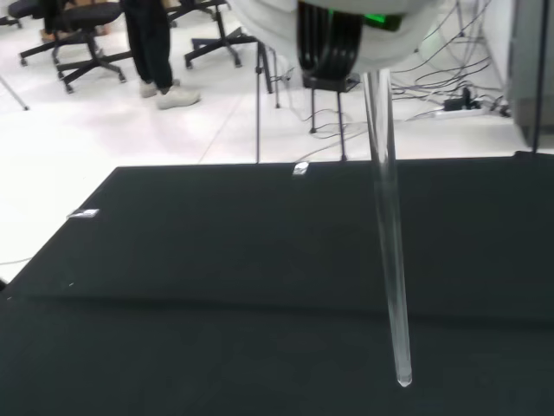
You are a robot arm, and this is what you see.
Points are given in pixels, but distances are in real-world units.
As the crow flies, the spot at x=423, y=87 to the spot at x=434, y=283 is 2.39 metres.
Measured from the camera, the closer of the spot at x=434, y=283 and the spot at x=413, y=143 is the spot at x=434, y=283.
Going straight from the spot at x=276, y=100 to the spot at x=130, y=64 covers 1.55 metres.
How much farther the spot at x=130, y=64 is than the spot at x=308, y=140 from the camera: 1.38 metres.
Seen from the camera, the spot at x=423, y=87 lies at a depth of 2.80 metres.
